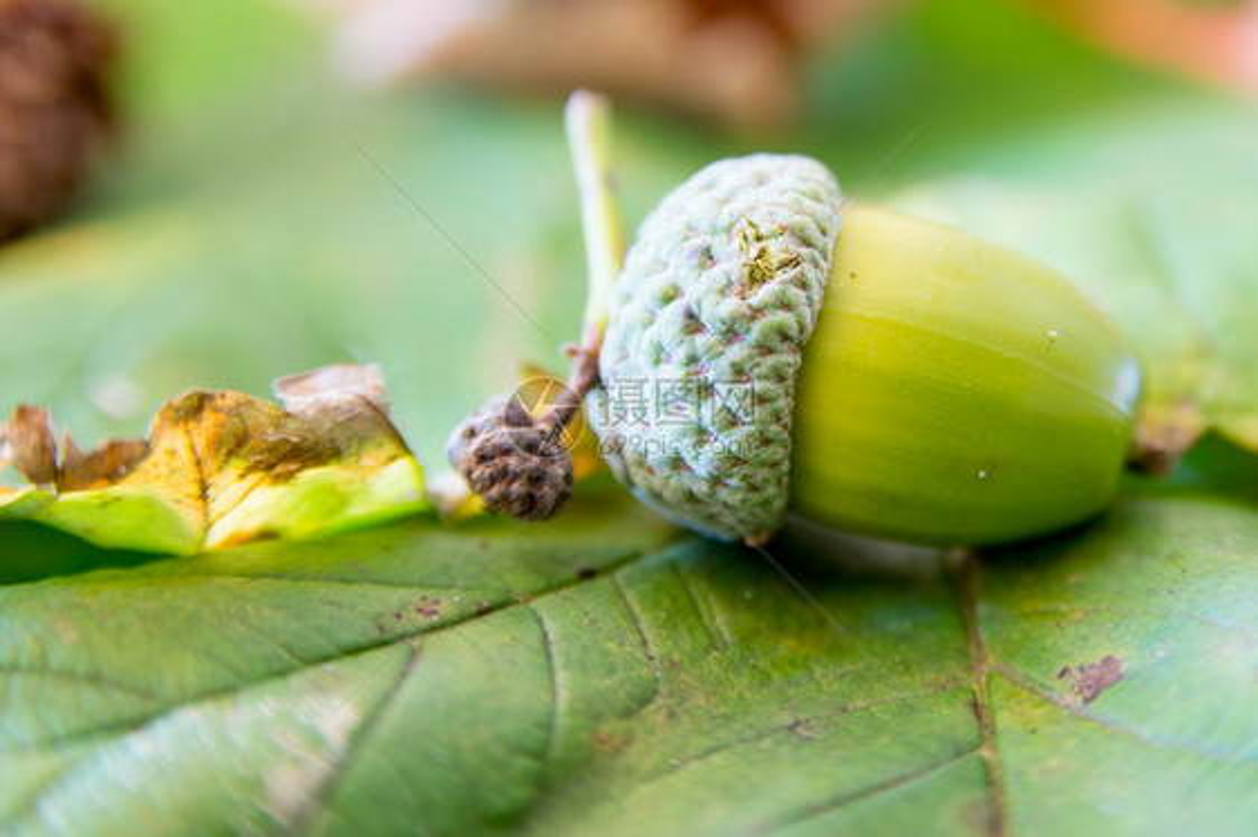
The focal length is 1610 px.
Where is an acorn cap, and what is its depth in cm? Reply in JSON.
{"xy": [715, 343], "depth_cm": 7.3}
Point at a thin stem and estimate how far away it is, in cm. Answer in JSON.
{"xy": [596, 242], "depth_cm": 8.0}
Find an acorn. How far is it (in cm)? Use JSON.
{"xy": [840, 365], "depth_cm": 7.4}
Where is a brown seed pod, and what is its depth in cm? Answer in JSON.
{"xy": [513, 459], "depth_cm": 7.3}
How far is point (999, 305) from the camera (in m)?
0.076
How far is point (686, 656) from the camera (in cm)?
7.3
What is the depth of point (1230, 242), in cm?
9.5
